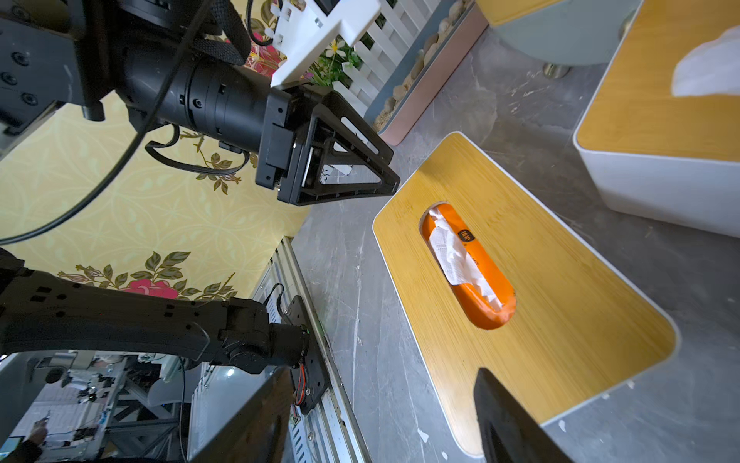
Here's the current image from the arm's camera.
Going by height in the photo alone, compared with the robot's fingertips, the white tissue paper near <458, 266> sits higher.
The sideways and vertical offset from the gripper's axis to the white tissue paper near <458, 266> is 60 mm to the right and 22 mm down.
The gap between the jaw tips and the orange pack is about 108 mm.
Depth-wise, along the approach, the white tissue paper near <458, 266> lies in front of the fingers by 104 mm.
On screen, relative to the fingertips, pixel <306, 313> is higher.
